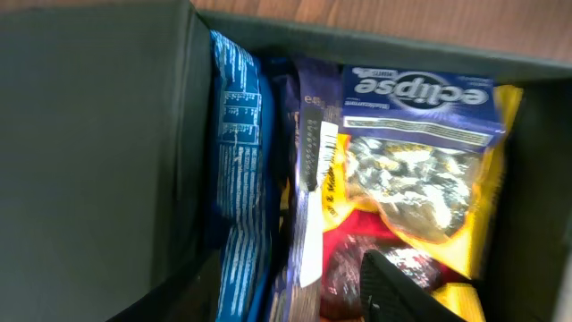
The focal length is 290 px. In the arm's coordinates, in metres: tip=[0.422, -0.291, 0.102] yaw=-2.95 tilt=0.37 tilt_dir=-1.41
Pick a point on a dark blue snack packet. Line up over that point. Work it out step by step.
Dark blue snack packet: pixel (243, 187)
Spot straight below the gripper: (285, 230)
Error right in the image ~ -0.020 m
Error up in the image ~ 0.017 m
Image right, in the arm's axes = (cos(yaw), sin(yaw)) = (cos(-2.95), sin(-2.95)) = (-0.982, -0.190)
Image up, in the arm's axes = (-sin(yaw), cos(yaw)) = (0.190, -0.982)
Move = error right * image right + error up * image up = -0.020 * (-0.982, -0.190) + 0.017 * (0.190, -0.982) = (0.023, -0.013) m
Goal = tip + move = (0.422, -0.291) + (0.023, -0.013) = (0.445, -0.304) m
Distance to move = sqrt(0.023**2 + (-0.013)**2) = 0.026 m
Lined up to begin with (within 0.02 m)? 0.026 >= 0.02, so no
